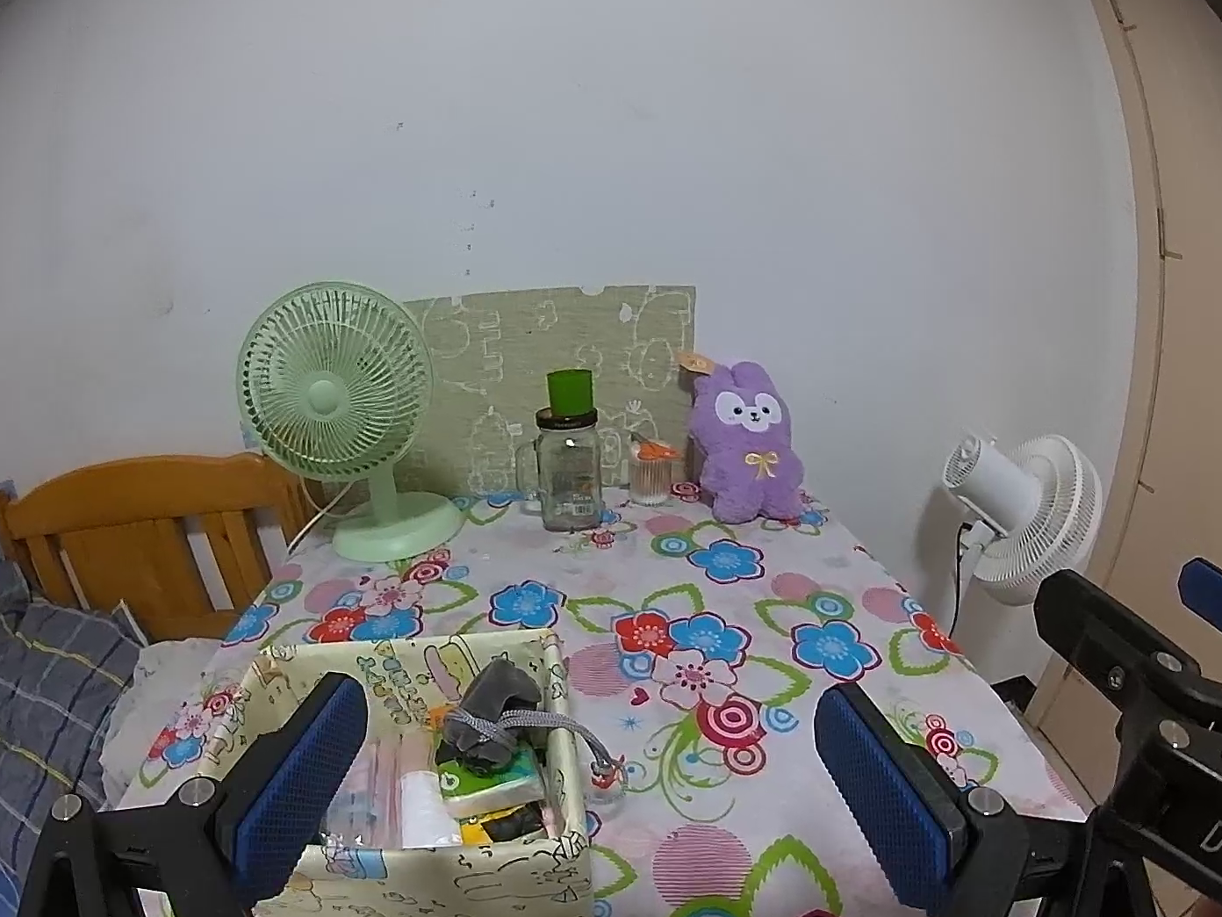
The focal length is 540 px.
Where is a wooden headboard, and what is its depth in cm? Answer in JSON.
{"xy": [142, 525], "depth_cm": 71.2}
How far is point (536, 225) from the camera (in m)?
0.624
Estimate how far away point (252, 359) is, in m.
0.456
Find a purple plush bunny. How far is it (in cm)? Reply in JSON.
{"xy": [744, 442], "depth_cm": 64.1}
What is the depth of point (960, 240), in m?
0.636
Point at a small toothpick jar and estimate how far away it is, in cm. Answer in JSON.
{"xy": [652, 472], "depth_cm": 68.9}
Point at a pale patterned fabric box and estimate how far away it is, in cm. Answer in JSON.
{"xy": [441, 877], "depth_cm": 17.9}
